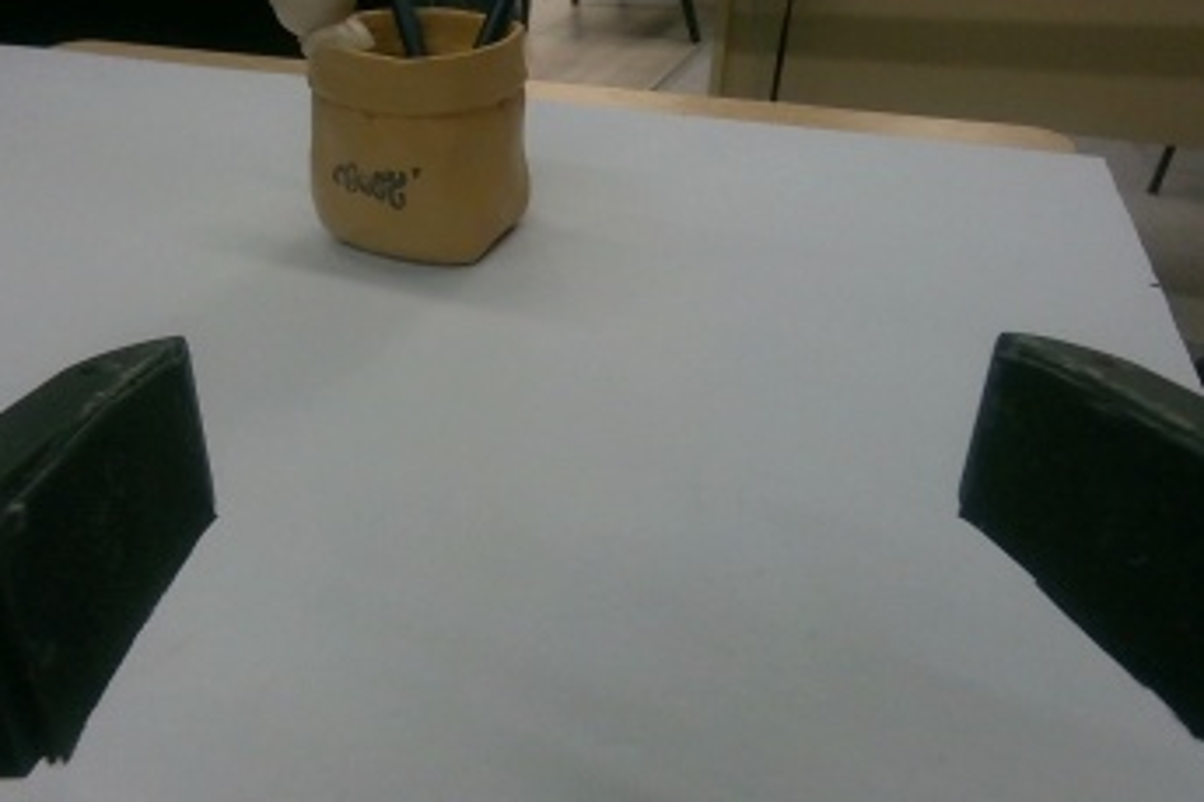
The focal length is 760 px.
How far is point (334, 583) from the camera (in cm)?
17.4
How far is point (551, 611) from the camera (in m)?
0.165
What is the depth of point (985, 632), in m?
0.154
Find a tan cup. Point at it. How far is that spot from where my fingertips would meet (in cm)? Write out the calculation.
Where the fingertips would meet: at (591, 425), depth ≈ 11.2 cm
Tan cup: at (421, 187), depth ≈ 27.0 cm
Ahead = object depth − fingertip depth = 27.0 − 11.2 = 15.8 cm
Right of the fingertips ≈ -4.7 cm
Down from the fingertips ≈ -7.5 cm
Distance = √(ahead² + right² + down²) = √(15.8² + (-4.7)² + (-7.5)²) = 18.1 cm
